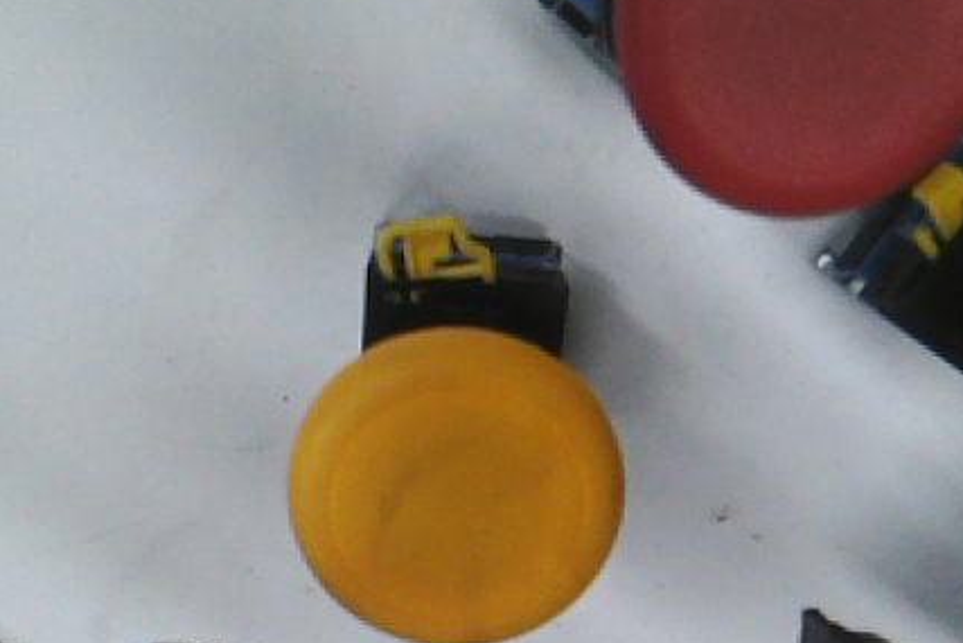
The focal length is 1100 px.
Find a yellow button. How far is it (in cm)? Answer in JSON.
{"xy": [454, 490], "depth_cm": 12.2}
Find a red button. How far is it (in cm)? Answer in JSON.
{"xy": [801, 89], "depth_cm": 10.6}
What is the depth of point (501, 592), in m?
0.127
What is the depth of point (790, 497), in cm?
20.7
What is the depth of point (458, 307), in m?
0.156
